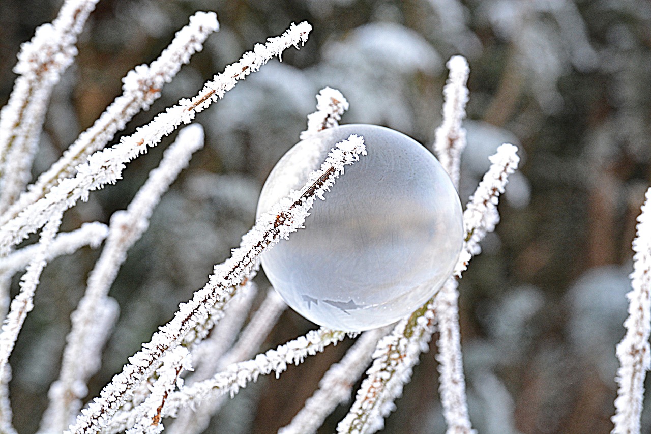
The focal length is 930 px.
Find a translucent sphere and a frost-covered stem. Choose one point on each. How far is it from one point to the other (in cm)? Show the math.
Translucent sphere: at (365, 231), depth: about 18.9 cm
Frost-covered stem: at (255, 369), depth: about 20.5 cm
Offset in the image plane: about 3.9 cm
Depth offset = 20.5 - 18.9 = 1.6 cm
Distance = sqrt(offset in the image plane^2 + depth offset^2) = sqrt(3.9^2 + 1.6^2) = 4.2 cm
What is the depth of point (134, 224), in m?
0.240
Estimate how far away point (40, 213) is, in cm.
19.2
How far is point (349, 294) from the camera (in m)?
0.192
